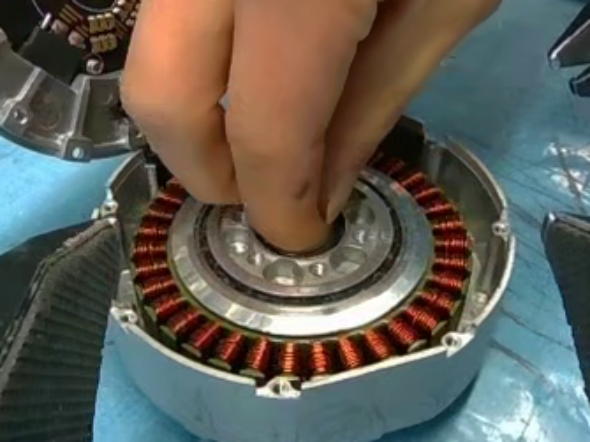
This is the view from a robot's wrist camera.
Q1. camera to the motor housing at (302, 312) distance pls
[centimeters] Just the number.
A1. 12.8

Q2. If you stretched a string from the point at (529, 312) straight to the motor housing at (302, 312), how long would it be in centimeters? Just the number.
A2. 6.4

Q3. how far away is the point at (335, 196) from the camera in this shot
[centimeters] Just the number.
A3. 13.6

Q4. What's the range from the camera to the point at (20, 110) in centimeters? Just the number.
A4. 13.2

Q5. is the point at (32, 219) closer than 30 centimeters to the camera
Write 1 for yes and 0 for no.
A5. 1

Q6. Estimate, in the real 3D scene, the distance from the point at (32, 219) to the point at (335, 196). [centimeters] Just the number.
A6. 8.7

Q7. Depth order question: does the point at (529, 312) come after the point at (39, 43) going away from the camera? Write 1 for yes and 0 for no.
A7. 1

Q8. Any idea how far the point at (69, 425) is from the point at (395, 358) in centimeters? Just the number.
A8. 5.5

